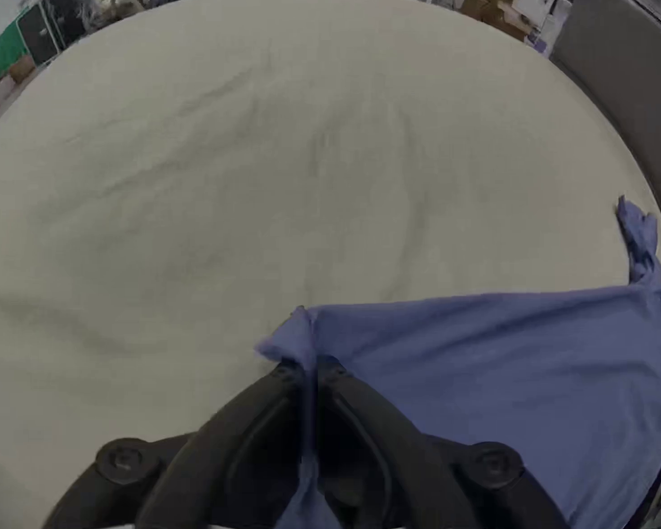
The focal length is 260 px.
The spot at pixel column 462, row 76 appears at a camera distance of 32.3 cm.
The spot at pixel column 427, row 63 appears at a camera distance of 31.7 cm.
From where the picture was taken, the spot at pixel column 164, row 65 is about 26.6 cm away.
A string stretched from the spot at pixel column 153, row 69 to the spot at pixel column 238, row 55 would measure 15.1 cm.
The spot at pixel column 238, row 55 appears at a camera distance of 28.5 cm.
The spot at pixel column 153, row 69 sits 26.3 cm from the camera.
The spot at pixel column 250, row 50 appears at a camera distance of 28.6 cm.
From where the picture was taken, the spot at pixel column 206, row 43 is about 27.5 cm away.
